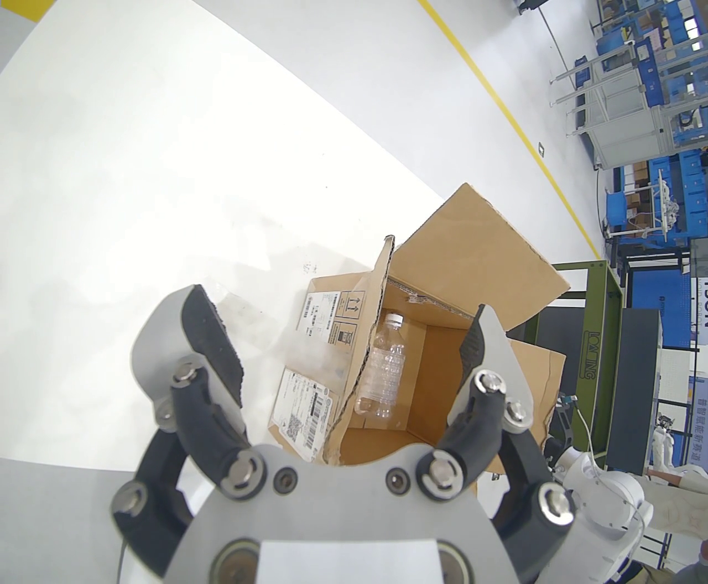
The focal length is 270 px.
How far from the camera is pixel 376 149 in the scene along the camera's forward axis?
0.496m

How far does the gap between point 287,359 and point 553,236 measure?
10.933ft

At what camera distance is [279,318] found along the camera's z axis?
39.6 cm

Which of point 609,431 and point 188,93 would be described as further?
point 609,431

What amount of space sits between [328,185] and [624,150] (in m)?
4.902

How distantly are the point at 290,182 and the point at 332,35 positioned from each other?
127.7cm

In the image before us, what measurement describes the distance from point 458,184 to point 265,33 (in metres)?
1.338

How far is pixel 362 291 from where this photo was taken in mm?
296

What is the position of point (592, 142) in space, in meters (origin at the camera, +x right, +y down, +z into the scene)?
(3.288, -2.017, 3.229)

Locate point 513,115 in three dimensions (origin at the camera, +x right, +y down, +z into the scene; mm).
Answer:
(1442, -1532, 2153)

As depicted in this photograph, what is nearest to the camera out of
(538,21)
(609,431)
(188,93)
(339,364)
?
(339,364)

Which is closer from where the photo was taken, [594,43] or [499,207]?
[499,207]

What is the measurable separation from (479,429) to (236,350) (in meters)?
0.346

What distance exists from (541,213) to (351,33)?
7.653 feet

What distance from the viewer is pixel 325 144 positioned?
437mm

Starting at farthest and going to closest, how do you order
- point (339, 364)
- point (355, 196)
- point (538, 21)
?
point (538, 21) → point (355, 196) → point (339, 364)

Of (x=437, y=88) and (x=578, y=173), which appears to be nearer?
(x=437, y=88)

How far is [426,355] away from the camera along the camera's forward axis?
0.552 meters

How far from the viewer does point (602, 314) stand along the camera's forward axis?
0.823 m

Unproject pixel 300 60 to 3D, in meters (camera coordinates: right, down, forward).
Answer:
(-0.191, -1.003, 1.079)

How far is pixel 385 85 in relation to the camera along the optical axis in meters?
1.349

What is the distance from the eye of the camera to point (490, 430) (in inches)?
2.91

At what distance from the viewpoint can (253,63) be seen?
1.209 ft
